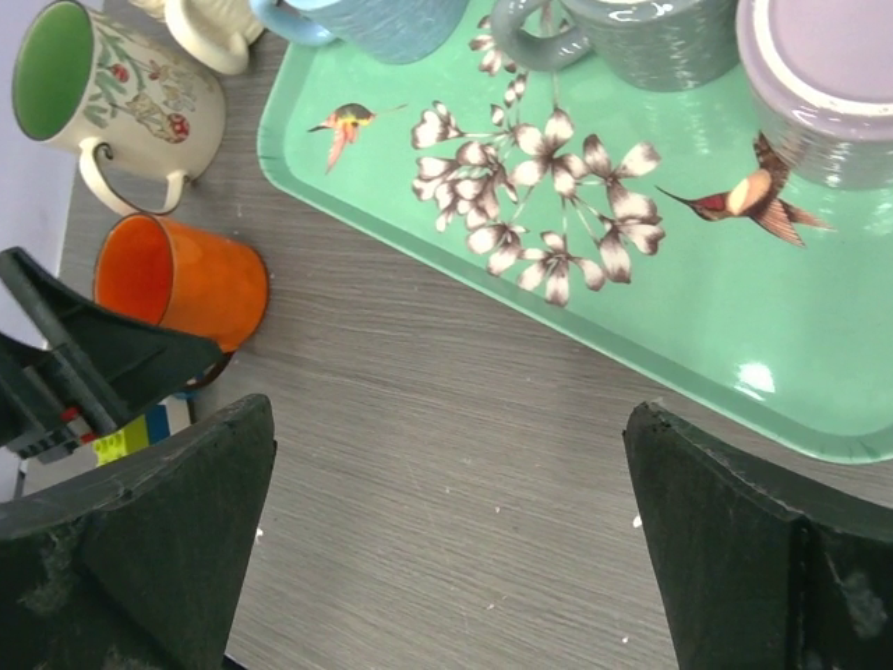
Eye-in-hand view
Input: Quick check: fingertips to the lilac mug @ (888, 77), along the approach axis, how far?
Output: 0.113 m or so.
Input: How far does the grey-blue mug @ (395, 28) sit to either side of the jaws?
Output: 0.035 m to the left, roughly.
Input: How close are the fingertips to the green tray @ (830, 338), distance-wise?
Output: I estimate 0.216 m.
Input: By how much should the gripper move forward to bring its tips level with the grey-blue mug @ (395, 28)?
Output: Something like 0.293 m.
